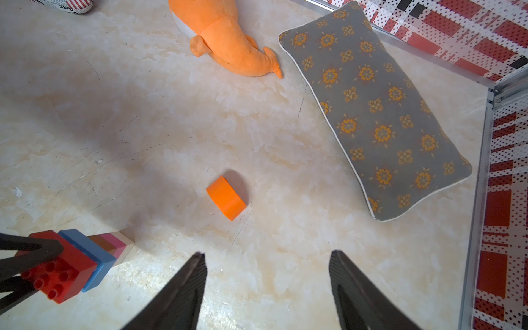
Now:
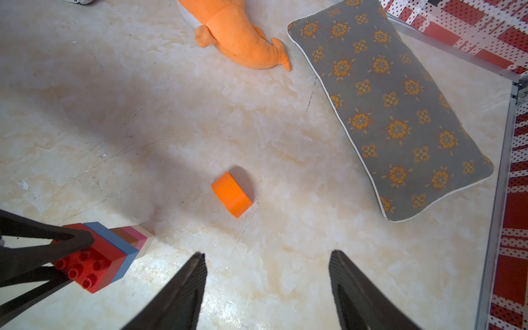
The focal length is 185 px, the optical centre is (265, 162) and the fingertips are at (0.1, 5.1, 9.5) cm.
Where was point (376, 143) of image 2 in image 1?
[363, 147]
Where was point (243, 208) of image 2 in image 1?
[238, 210]
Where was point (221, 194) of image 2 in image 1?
[216, 198]
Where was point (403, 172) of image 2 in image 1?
[389, 174]
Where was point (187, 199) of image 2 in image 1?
[182, 203]
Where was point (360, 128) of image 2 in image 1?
[348, 132]
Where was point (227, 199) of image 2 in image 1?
[222, 202]
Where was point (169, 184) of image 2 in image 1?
[164, 189]
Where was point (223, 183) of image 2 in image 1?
[218, 186]
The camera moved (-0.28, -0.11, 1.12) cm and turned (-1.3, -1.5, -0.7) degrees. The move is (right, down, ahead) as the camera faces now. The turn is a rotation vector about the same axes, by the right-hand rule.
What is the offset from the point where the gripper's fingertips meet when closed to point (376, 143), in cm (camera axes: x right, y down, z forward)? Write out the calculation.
Same point in image 1: (363, 147)
Lens distortion: small
Without the rotation = (363, 147) rotated by (1.3, 1.5, 0.7) degrees = (370, 144)
Parallax in x = 370 - 376 = -6 px, too small to triangulate
Depth by eye ≈ 28.2 cm
Right of the camera ≈ 16.9 cm
Down from the camera ≈ -2.6 cm
From the fingertips = (right, down, depth) - fingertips = (16.9, -2.6, 28.2) - (0.1, 5.1, 9.5) = (16.8, -7.7, 18.7) cm
Between the fingers? no
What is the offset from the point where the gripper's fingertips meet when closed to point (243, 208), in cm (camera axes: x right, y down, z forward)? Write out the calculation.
Same point in image 1: (238, 210)
Lens distortion: small
Without the rotation = (238, 210) rotated by (1.3, 1.5, 0.7) degrees = (243, 205)
Parallax in y = 205 - 208 = -3 px, too small to triangulate
Depth by eye ≈ 27.4 cm
Right of the camera ≈ -3.3 cm
Down from the camera ≈ 6.3 cm
From the fingertips = (right, down, depth) - fingertips = (-3.3, 6.3, 27.4) - (0.1, 5.1, 9.5) = (-3.4, 1.2, 17.9) cm
Between the fingers? no
